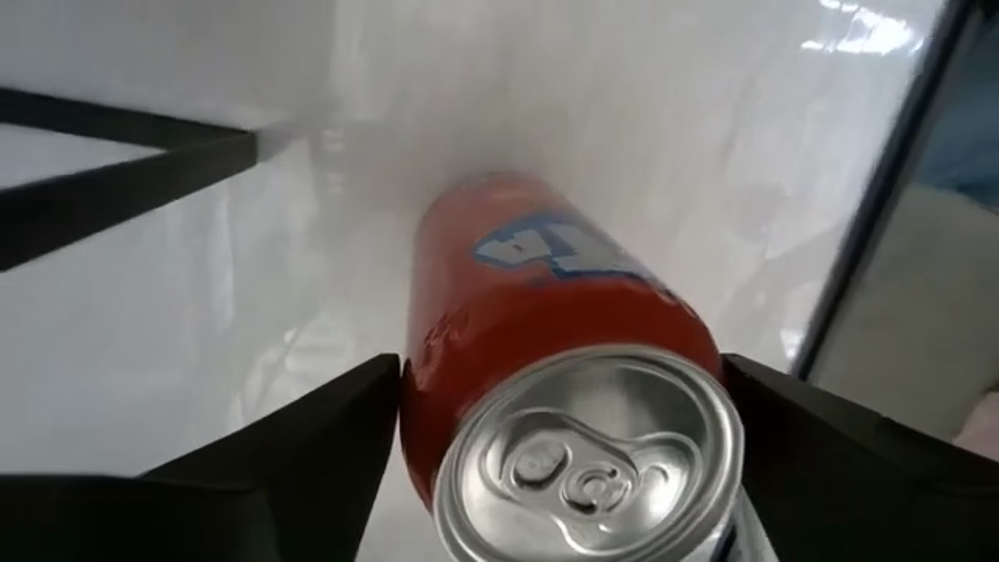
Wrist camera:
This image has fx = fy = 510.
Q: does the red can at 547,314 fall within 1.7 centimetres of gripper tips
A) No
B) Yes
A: A
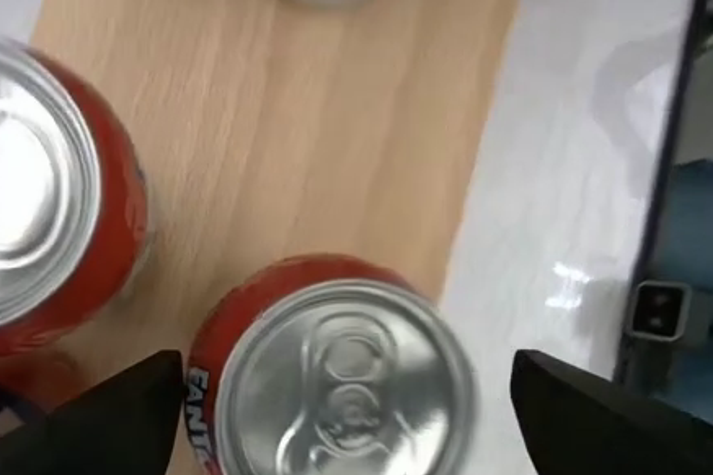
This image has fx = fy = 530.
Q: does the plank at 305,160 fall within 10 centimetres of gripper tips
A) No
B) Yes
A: A
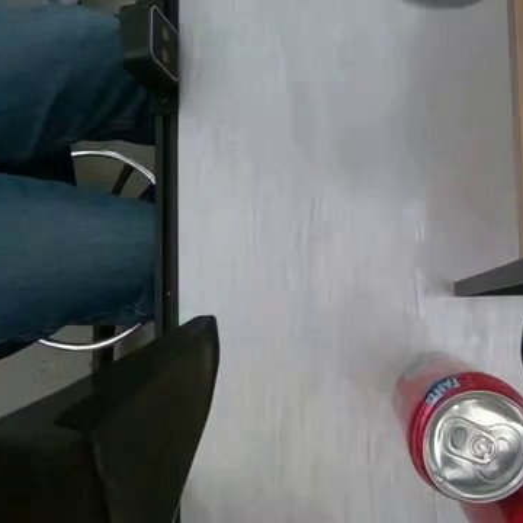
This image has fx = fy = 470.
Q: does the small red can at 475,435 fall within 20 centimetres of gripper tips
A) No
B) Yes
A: B
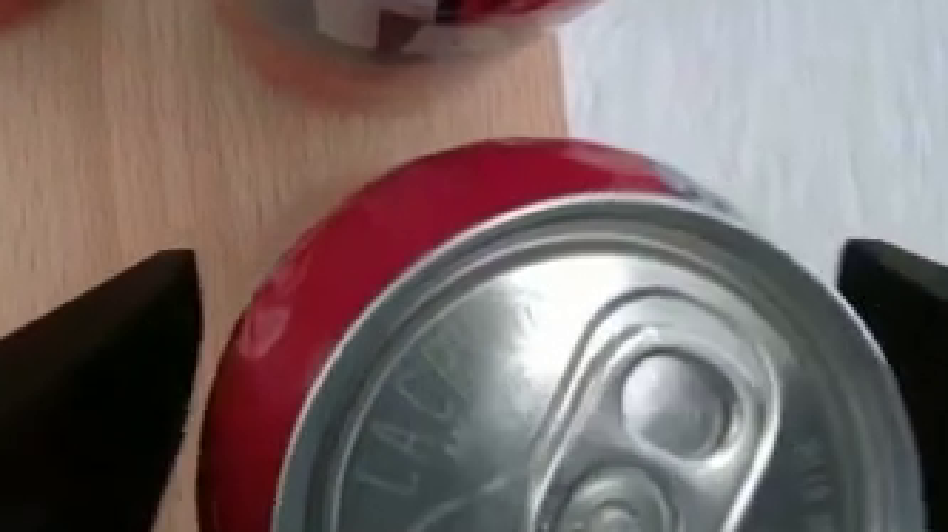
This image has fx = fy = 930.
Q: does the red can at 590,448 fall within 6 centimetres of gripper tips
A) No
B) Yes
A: B
